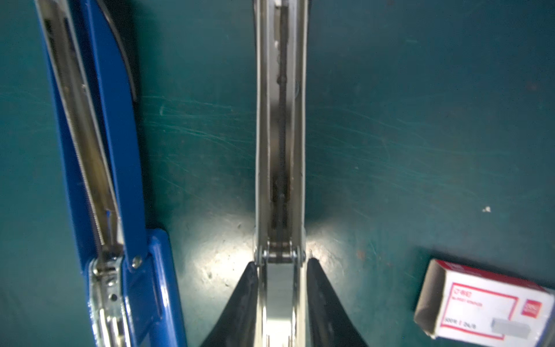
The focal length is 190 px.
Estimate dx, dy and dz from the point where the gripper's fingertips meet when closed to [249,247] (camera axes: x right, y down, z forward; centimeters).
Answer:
(-1.8, 0.2, 2.9)

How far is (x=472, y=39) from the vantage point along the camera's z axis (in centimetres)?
11.1

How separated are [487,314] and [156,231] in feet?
0.661

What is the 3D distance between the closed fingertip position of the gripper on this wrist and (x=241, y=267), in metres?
0.041

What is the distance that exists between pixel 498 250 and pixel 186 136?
0.206 meters

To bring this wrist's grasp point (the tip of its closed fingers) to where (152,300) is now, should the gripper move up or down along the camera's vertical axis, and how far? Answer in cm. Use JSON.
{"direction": "down", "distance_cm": 2.6}

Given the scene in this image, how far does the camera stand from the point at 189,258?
124mm

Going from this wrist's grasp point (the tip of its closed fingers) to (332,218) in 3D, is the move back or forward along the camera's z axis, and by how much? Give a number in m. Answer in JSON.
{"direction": "forward", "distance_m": 0.027}

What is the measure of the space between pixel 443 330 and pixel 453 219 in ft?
0.198

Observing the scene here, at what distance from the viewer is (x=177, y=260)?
12.5cm

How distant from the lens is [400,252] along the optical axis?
0.123 m

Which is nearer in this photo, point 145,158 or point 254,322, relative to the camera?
point 254,322

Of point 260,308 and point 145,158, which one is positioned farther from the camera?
point 145,158

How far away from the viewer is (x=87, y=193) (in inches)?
3.68

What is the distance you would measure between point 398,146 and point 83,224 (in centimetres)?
17.3

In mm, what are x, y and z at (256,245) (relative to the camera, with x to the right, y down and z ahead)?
(-11, 39, 93)

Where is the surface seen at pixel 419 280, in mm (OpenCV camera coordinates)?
(90, 74, 125)

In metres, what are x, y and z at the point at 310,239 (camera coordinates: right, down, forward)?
(0.019, 0.048, 0.123)

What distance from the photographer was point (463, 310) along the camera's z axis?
0.113 m

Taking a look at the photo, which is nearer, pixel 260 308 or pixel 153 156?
pixel 260 308

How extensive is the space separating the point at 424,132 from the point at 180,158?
0.147m

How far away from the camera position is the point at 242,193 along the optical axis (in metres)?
0.120

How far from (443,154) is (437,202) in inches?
1.10

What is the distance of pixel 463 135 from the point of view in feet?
0.382

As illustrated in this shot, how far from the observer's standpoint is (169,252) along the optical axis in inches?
4.78
